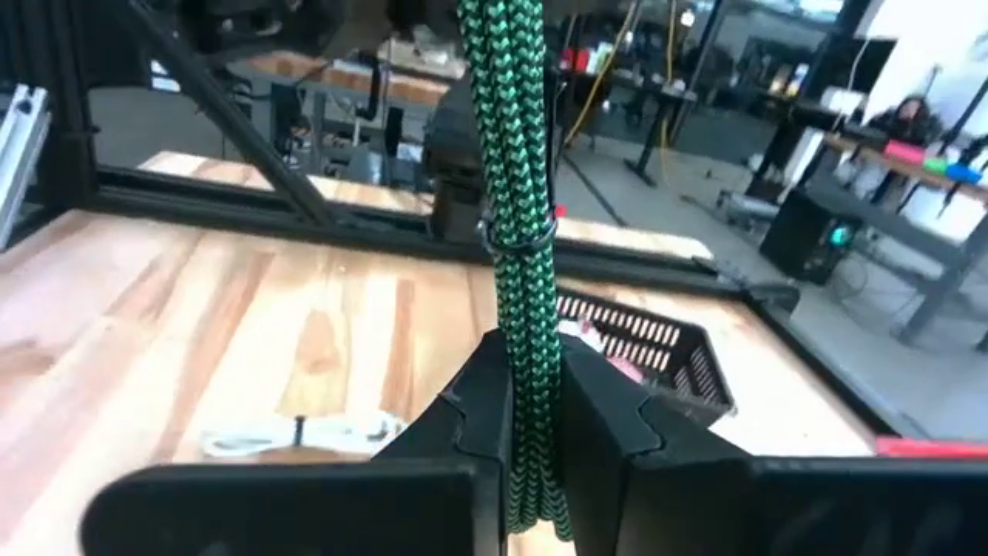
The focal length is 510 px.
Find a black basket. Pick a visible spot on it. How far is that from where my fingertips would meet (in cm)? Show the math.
Where the fingertips would meet: pixel (540, 361), depth ≈ 10.9 cm
Black basket: pixel (664, 345), depth ≈ 43.1 cm
Forward = object depth − fingertip depth = 43.1 − 10.9 = 32.2 cm
Right of the fingertips ≈ 13.8 cm
Down from the fingertips ≈ 4.1 cm
Straight-line distance = √(forward² + right² + down²) = √(32.2² + 13.8² + 4.1²) = 35.3 cm
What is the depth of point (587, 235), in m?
0.689
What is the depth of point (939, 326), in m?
2.822
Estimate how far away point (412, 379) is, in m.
0.368
